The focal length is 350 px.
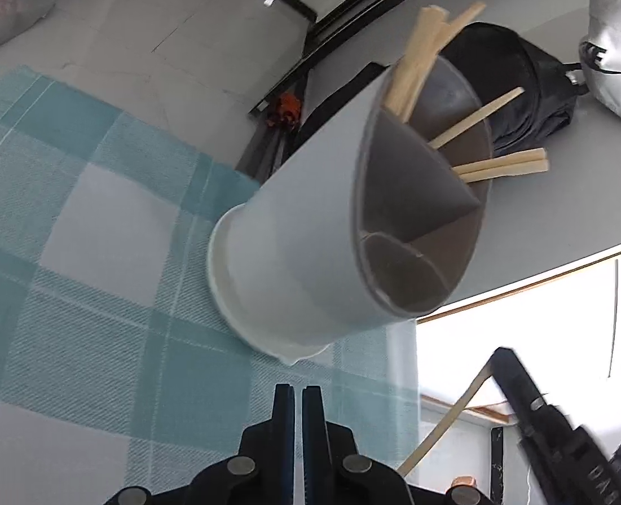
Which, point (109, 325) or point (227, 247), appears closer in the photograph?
point (109, 325)

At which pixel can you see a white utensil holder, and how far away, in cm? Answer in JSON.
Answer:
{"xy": [295, 260], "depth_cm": 15.3}

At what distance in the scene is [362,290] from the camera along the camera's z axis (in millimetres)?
141

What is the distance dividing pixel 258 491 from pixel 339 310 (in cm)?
9.9

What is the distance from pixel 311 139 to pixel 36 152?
0.163 m

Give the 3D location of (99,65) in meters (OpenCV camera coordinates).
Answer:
(-0.541, -0.529, 0.707)

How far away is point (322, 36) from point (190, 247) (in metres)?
2.015

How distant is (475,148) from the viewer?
19.0 centimetres

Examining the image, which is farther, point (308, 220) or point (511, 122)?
point (511, 122)

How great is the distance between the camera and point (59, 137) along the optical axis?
17.1 centimetres

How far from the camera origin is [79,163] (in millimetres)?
176

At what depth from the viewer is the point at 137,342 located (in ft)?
0.540

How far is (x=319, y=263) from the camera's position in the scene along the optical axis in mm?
145

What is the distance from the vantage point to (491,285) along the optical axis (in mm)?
398

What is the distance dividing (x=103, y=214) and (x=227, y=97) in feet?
3.168

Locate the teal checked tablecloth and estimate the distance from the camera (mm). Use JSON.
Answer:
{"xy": [13, 288], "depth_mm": 125}

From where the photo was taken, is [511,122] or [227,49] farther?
[227,49]

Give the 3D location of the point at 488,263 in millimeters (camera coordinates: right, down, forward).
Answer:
(232, 6, 414)

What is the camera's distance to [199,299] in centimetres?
20.3
